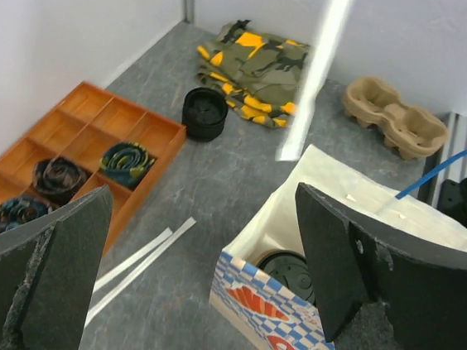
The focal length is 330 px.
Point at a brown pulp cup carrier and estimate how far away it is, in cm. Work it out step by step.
Position in the image: (411, 128)
Endpoints: (349, 85), (436, 150)
Size in pixels = √((436 - 349)² + (150 - 85)²) = 109 px
Real size ≈ 21.2 cm
Depth = focal length × real size / size in pixels = 330 × 21.2 / 109 = 64.2 cm
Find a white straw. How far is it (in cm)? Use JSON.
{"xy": [190, 222], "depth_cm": 58.5}
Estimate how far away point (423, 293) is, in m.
0.061
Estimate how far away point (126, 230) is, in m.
0.573
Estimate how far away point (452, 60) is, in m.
0.690
